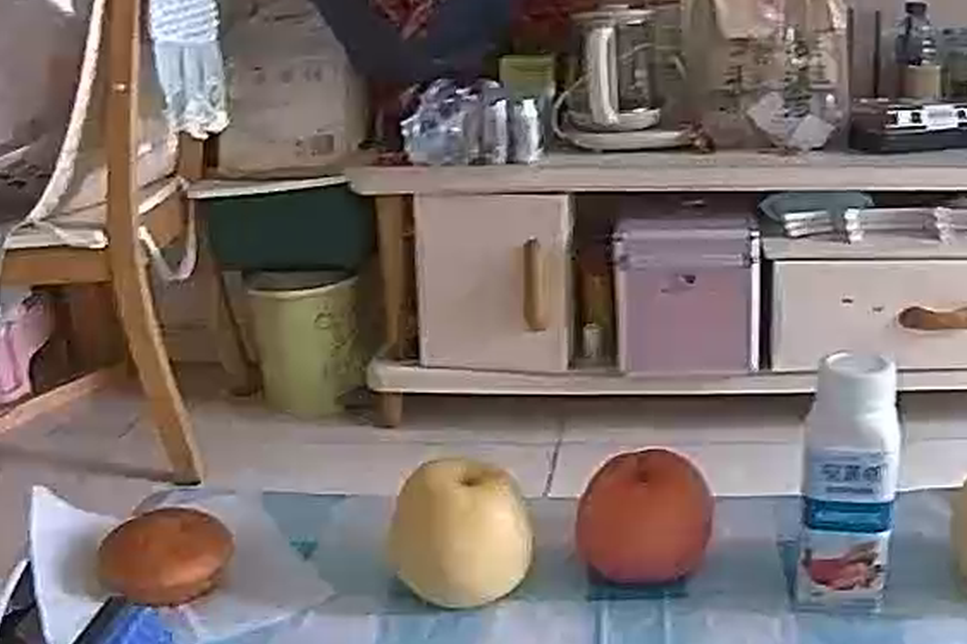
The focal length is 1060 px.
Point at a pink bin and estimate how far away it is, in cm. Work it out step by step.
Position in the image: (689, 269)
Opposite edges: (685, 207), (688, 374)
Span in pixels = sqrt((688 - 685)^2 + (374 - 207)^2) = 167 px
Physical span ≈ 25.5 cm
Distance from the camera = focal length * physical span / span in pixels = 1060 * 25.5 / 167 = 161.9 cm
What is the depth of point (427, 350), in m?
1.693
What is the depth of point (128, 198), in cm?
142.4
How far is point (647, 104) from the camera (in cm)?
163.0
